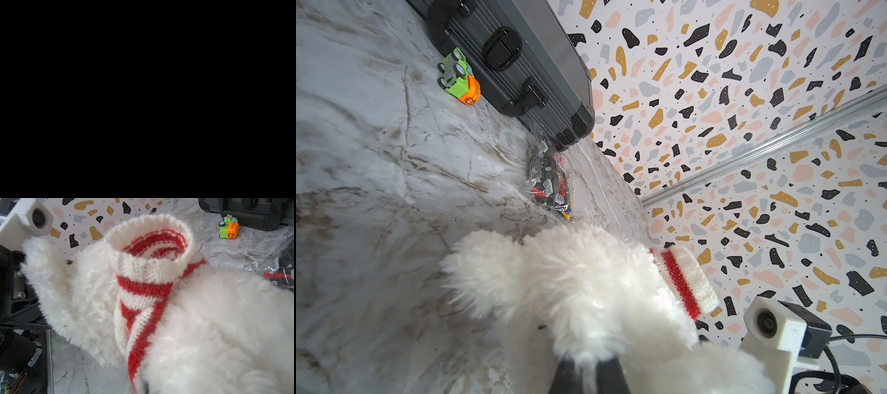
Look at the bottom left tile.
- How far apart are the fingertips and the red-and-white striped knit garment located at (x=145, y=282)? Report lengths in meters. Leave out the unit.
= 0.062
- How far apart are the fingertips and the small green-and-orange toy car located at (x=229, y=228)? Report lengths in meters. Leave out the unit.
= 0.318
